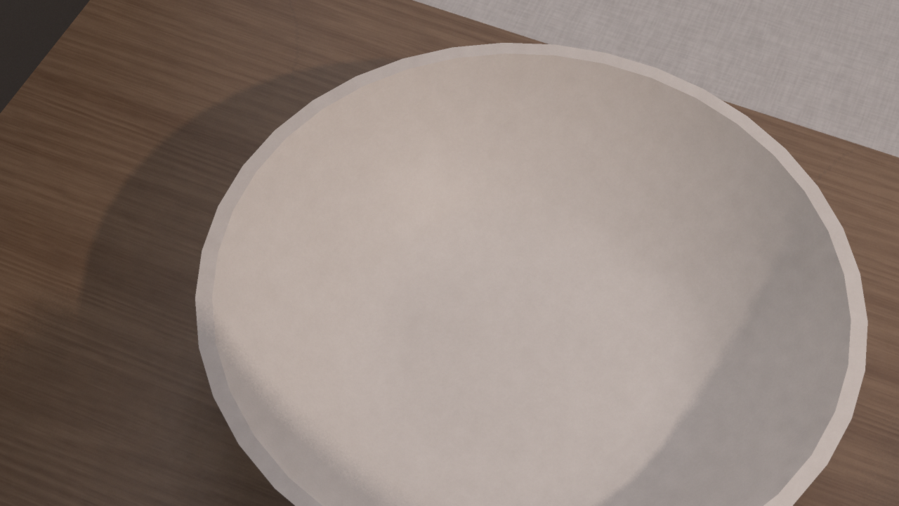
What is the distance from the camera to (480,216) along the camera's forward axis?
33.3 centimetres

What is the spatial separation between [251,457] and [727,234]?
109 mm

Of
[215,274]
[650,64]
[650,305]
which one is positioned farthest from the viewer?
[650,64]

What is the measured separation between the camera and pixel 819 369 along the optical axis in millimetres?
292

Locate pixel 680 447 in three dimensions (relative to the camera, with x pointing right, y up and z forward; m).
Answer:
(0.043, -0.037, 0.304)

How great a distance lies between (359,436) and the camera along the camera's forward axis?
0.302 metres

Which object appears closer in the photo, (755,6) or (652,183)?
(652,183)

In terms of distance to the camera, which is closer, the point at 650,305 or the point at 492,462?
the point at 492,462

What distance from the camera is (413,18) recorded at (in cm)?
37.6

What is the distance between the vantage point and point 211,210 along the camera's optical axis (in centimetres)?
34.0

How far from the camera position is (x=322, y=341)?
1.024ft

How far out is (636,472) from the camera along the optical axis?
0.302 meters

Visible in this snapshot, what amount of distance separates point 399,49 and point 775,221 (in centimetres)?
10.2

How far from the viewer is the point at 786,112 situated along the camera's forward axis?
1.595 metres

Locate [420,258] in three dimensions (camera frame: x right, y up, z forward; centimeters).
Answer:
(-0.6, -0.1, 32.9)

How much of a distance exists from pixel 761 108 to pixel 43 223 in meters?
1.326
